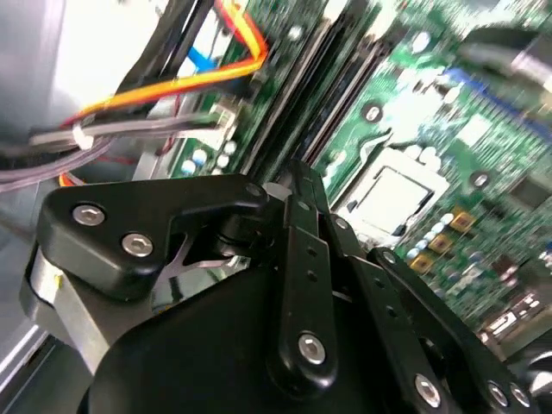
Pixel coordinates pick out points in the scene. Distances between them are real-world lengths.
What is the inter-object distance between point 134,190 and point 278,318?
5.1 centimetres

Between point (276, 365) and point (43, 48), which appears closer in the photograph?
point (276, 365)

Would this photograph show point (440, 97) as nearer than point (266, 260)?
No

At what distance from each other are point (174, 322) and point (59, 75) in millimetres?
196

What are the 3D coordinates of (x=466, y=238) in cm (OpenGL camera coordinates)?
(12.0, -2.1, -21.2)

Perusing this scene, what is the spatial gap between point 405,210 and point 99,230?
0.171 m

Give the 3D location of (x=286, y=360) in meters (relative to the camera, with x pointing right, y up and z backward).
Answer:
(0.002, -0.028, -0.060)

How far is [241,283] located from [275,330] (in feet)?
0.062

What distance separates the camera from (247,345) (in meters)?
0.068

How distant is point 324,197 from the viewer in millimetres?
149

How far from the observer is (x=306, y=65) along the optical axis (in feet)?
0.527

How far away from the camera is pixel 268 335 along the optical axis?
70 millimetres

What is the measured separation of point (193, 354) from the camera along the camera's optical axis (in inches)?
2.40

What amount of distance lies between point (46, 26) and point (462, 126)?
0.232 meters

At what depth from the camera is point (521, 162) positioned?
0.186 m

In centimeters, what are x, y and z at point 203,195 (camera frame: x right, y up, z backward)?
(-2.2, 0.3, -10.3)

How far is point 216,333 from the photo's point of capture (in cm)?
6.7

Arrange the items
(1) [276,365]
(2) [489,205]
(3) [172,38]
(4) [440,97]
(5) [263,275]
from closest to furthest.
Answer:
1. (1) [276,365]
2. (5) [263,275]
3. (3) [172,38]
4. (4) [440,97]
5. (2) [489,205]

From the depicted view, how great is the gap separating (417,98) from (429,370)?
0.140 m

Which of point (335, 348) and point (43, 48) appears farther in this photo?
point (43, 48)

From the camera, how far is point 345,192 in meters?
0.199

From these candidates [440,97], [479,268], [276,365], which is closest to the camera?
[276,365]

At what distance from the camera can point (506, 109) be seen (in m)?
0.172
